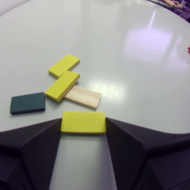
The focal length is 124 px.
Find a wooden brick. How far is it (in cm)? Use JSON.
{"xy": [83, 96], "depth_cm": 13.3}
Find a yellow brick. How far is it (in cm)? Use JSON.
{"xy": [83, 122], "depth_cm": 14.2}
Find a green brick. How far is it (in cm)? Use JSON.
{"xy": [27, 103], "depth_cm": 12.5}
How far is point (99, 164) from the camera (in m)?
0.095
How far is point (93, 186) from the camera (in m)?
0.082
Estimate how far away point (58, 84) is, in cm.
13.9
